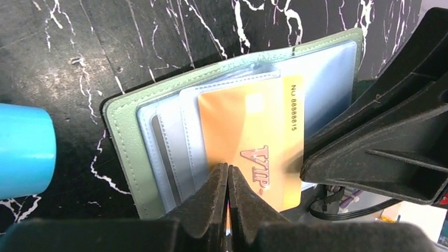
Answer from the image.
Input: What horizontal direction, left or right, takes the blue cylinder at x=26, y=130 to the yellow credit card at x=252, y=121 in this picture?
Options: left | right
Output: right
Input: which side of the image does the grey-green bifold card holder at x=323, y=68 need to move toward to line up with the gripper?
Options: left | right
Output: left
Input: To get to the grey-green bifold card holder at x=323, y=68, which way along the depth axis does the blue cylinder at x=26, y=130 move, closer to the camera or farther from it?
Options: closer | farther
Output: farther
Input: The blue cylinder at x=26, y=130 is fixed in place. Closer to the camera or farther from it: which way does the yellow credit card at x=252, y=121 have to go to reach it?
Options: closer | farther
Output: closer
